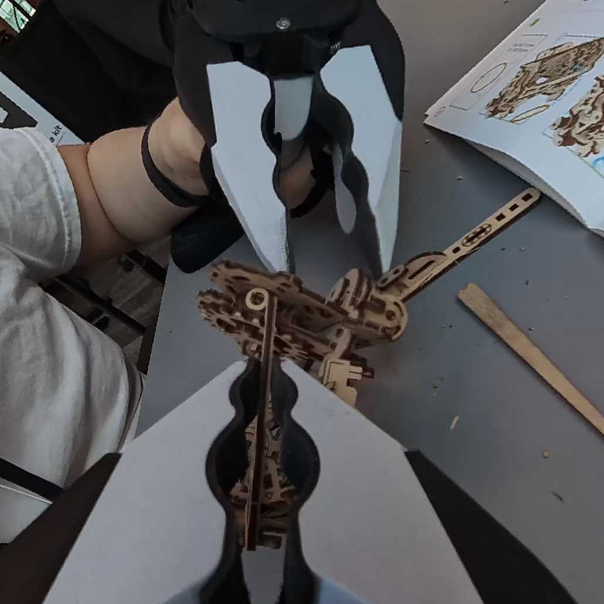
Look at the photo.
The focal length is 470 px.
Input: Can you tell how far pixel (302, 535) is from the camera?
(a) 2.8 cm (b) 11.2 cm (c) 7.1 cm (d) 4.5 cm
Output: c
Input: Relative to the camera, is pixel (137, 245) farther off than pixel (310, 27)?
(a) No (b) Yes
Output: b
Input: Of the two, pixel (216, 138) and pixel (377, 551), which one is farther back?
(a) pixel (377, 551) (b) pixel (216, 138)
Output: b
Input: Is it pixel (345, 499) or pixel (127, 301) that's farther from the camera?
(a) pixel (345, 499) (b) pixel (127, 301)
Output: b
